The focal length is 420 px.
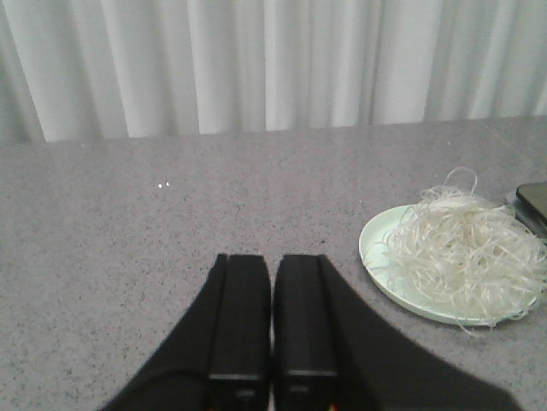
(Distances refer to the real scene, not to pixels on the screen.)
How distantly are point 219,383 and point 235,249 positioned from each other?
439 millimetres

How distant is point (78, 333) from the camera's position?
1.350 ft

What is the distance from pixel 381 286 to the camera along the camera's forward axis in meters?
0.42

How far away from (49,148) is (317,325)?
0.80m

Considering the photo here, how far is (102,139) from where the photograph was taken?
79.0 centimetres

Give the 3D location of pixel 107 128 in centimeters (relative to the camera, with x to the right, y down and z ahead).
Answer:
(-31.9, -11.1, 80.4)

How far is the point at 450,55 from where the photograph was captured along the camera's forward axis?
779mm

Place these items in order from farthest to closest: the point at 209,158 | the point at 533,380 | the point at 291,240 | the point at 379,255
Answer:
the point at 209,158, the point at 291,240, the point at 379,255, the point at 533,380

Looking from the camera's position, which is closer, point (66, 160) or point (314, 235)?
point (314, 235)

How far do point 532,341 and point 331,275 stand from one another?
0.38m

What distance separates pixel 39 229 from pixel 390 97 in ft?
2.06

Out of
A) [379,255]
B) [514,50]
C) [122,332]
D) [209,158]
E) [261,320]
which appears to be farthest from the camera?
[514,50]

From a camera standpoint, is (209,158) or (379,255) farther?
(209,158)

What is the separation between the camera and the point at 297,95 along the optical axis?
2.600 feet

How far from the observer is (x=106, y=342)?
40.3 cm

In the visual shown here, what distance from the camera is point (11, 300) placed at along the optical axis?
0.45 m

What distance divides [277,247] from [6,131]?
23.86 inches

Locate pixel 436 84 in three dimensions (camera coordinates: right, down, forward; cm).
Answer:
(30.8, -19.4, 80.1)

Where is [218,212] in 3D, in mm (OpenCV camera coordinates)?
(-77, 36, 573)

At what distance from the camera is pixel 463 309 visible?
1.306ft

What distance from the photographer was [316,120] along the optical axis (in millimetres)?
833

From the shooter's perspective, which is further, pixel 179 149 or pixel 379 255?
pixel 179 149

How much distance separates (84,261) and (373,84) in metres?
0.59
